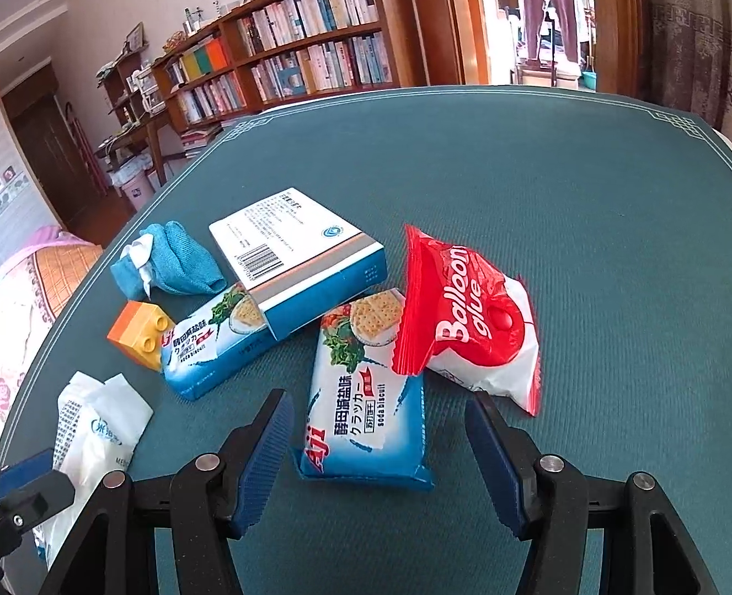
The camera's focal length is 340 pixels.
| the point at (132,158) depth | 227.8 cm. |
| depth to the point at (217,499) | 6.2 cm. |
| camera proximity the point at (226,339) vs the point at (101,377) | The point at (226,339). |
